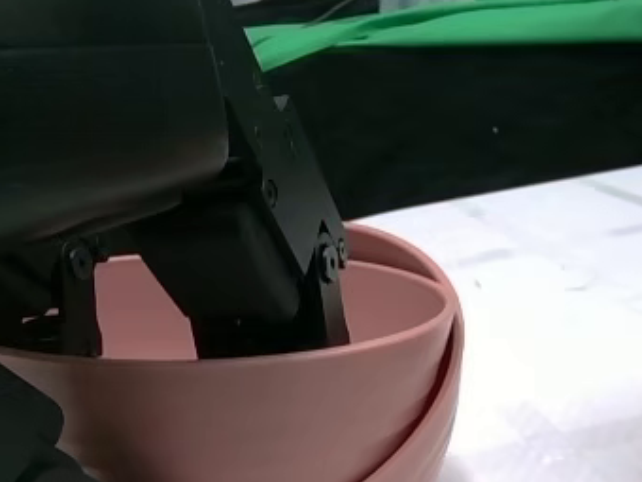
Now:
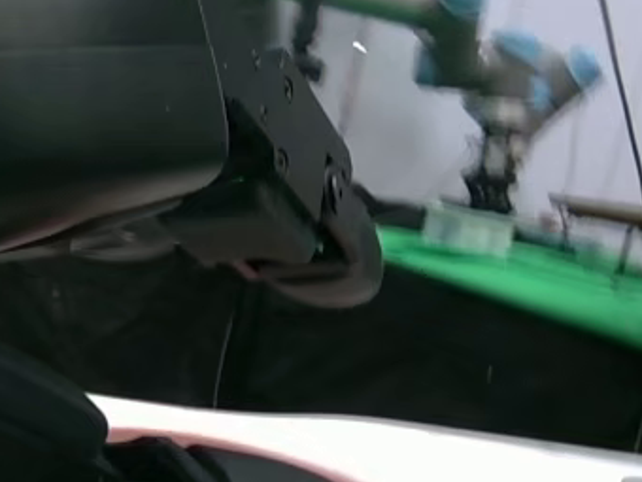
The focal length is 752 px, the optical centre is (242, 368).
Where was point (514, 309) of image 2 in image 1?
[502, 52]
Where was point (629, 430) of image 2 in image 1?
out of view
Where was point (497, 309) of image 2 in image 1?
[484, 59]
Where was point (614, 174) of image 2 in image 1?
out of view
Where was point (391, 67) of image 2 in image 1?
out of view
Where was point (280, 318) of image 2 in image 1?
hidden
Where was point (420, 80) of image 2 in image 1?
out of view
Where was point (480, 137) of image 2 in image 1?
out of view
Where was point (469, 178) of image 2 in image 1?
out of view
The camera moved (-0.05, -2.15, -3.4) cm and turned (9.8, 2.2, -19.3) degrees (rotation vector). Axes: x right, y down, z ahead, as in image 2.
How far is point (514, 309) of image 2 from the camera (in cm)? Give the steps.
Same point in image 1: (502, 52)
Lens distortion: small
Corrected for the turn = (502, 52) rotated by (-9.8, -2.2, 19.3) degrees = (523, 286)
Disparity in y = 286 − 309 = -23 px
Pixels from centre = 286 − 368 = -82 px
Depth = (focal length × move down − pixels from centre × move ahead) / disparity = (752 × (-2.15) − (-82) × (-3.4)) / (-23) = (-1616.8 − 278.8) / (-23) = -1895.6 / (-23) = 82.4 cm
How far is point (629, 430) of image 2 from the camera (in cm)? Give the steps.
Same point in image 1: out of view, so can't triangulate
Estimated depth ≈ 87.1 cm
